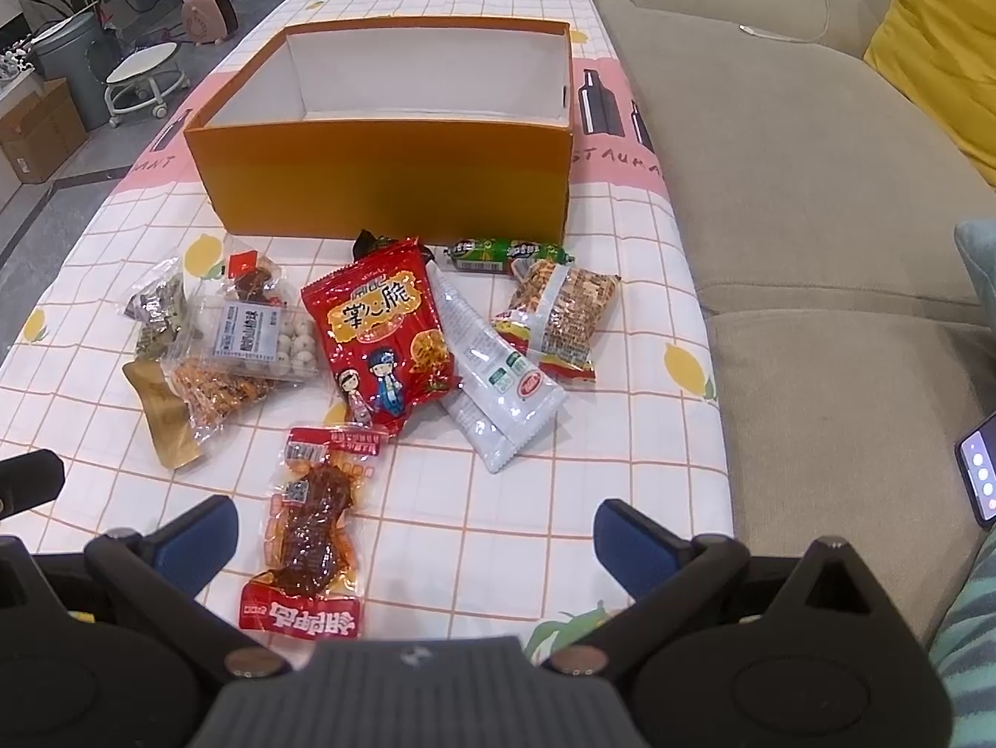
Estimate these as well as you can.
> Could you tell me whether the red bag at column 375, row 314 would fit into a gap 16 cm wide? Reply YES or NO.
YES
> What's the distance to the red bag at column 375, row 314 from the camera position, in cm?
34.8 cm
